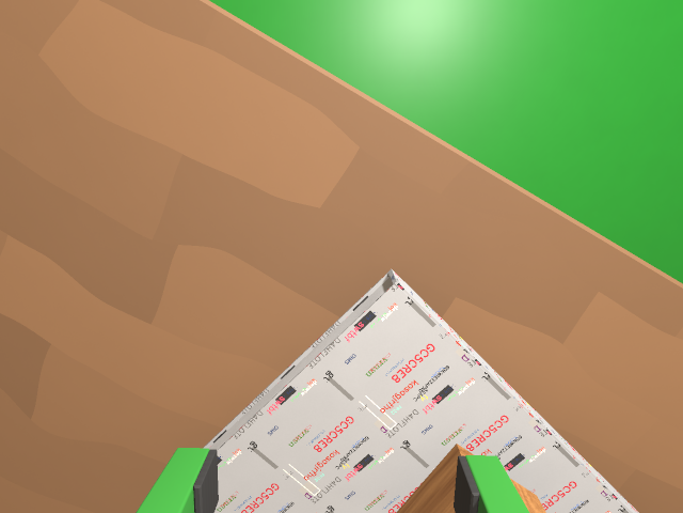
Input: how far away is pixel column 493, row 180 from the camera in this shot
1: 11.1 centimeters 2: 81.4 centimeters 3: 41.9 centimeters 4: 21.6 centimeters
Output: 4
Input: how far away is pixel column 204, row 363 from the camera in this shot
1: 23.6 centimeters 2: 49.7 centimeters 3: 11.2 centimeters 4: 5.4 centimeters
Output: 1
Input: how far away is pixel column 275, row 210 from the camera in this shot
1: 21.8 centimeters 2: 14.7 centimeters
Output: 1
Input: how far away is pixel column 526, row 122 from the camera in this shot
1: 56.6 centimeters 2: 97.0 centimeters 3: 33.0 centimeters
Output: 2
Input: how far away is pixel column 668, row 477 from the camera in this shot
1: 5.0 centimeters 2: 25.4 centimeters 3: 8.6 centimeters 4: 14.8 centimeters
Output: 2
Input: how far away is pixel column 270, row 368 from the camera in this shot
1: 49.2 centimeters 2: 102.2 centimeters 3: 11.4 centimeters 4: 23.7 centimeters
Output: 4
